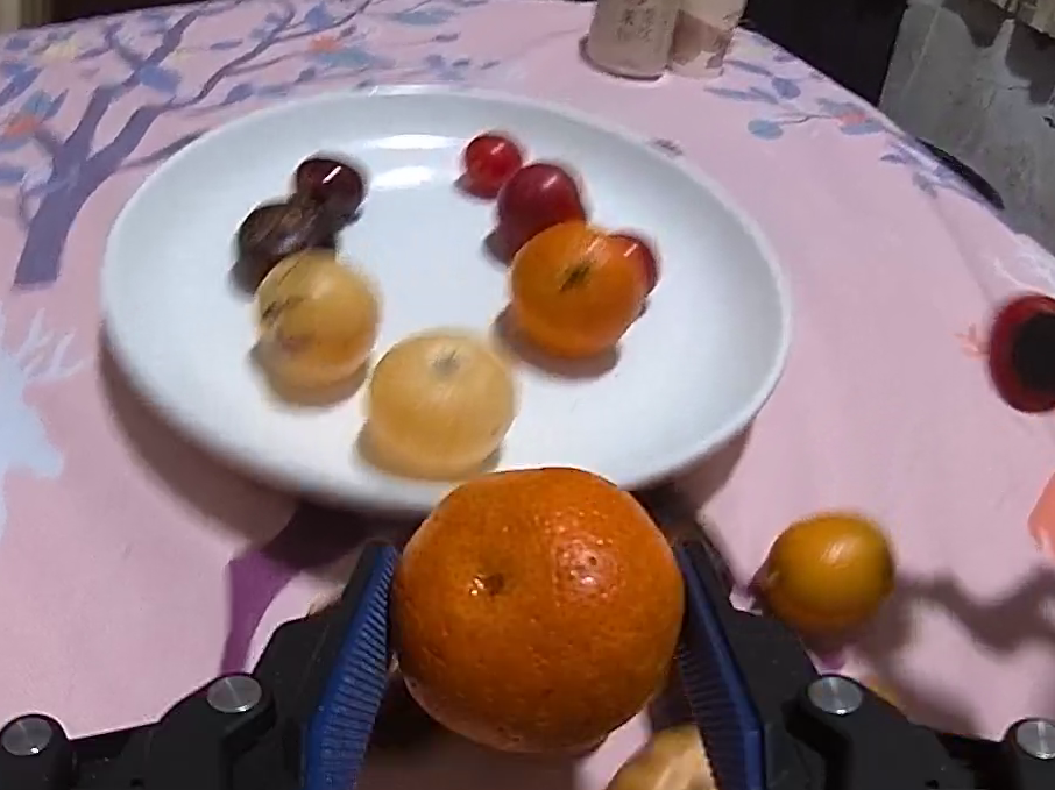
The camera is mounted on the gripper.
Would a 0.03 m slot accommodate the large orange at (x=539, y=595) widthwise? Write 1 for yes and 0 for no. 0
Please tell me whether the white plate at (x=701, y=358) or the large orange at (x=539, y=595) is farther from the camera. the white plate
